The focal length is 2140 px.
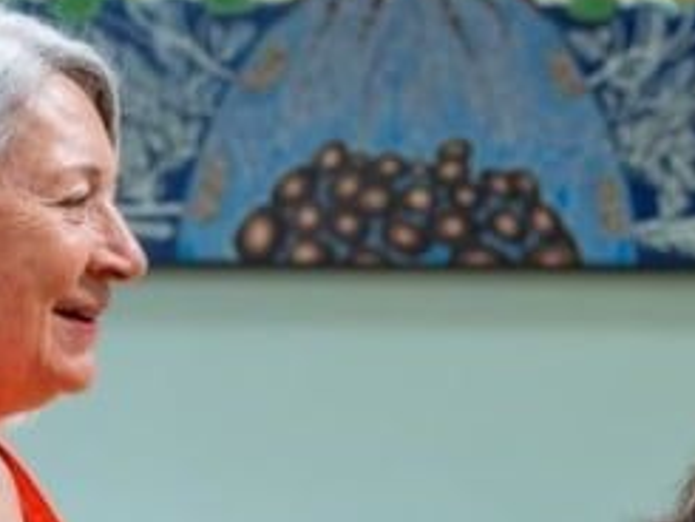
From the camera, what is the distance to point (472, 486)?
2390 mm

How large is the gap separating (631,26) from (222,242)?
0.51 meters

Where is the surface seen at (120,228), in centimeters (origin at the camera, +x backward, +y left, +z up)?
(-140, 15, 2)

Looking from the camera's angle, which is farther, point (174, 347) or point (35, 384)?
point (174, 347)

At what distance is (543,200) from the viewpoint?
2.34m

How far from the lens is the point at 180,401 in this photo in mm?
2392

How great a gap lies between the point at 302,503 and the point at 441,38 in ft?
1.76

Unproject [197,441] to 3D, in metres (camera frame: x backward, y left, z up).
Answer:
(-2.39, 0.17, -0.20)

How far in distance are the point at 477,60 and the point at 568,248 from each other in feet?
0.75

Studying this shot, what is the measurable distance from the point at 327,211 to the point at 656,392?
0.42 metres

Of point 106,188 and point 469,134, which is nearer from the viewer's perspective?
point 106,188

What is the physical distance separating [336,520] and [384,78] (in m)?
0.49

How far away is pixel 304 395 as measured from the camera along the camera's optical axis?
7.83 ft

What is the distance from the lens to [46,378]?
4.38ft

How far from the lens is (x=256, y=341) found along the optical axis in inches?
93.7

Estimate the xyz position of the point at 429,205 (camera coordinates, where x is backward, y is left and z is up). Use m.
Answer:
(-2.35, -0.09, 0.06)

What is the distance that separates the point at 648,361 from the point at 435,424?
247 millimetres

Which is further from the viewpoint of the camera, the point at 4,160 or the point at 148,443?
the point at 148,443

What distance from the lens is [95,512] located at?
2.39 metres

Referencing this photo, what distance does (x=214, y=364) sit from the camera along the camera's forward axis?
238 centimetres

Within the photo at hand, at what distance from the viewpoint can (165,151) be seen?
7.72ft
